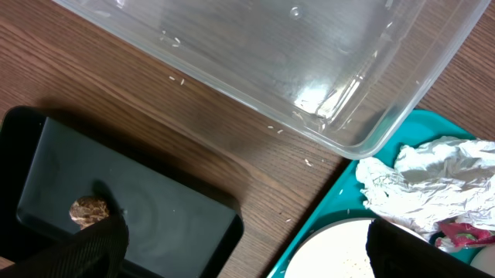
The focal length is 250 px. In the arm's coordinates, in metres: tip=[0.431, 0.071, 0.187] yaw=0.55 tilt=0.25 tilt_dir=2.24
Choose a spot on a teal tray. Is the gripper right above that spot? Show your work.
Teal tray: pixel (425, 127)
Where the gripper would land: (252, 133)
Gap right in the image ≈ 0.185 m
Gap up in the image ≈ 0.012 m
Image right, in the arm's axes = (cos(yaw), sin(yaw)) = (cos(0.55), sin(0.55)) = (0.853, 0.523)
Image up, in the arm's axes = (-sin(yaw), cos(yaw)) = (-0.523, 0.853)
Move = gap right × image right + gap up × image up = 0.185 × (0.853, 0.523) + 0.012 × (-0.523, 0.853) = (0.152, 0.107) m
New position = tip + move = (0.431, 0.071) + (0.152, 0.107) = (0.583, 0.178) m
Length of the move = √(0.152² + 0.107²) = 0.186 m
Lined up (within 0.02 m)? 0.186 ≥ 0.02, so no
